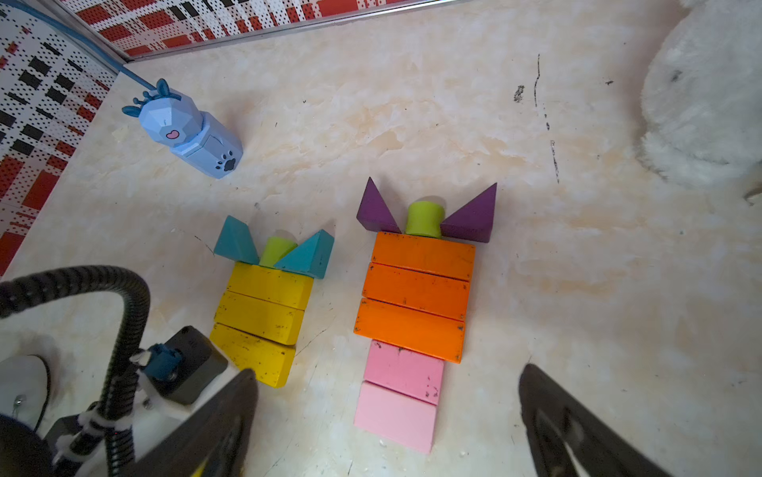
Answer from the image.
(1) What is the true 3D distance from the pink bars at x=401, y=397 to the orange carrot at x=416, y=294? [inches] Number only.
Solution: 2.9
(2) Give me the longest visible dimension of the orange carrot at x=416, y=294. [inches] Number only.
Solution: 3.5
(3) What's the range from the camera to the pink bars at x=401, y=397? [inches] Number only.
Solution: 7.9
